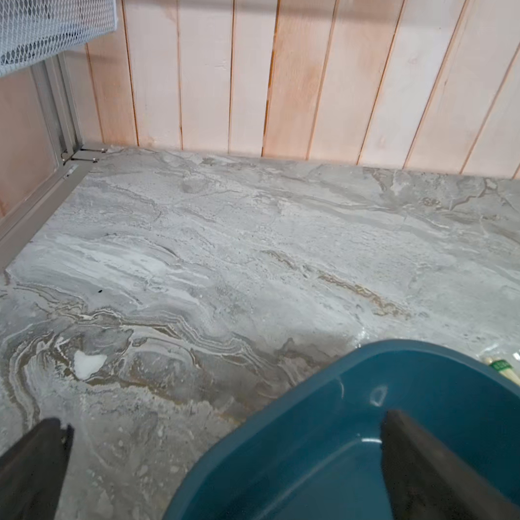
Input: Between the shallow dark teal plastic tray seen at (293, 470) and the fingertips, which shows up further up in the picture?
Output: the fingertips
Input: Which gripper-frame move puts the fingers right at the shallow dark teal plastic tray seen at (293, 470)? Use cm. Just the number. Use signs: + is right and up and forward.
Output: 3.5, -7.7, 3.3
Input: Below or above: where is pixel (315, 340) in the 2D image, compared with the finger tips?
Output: above
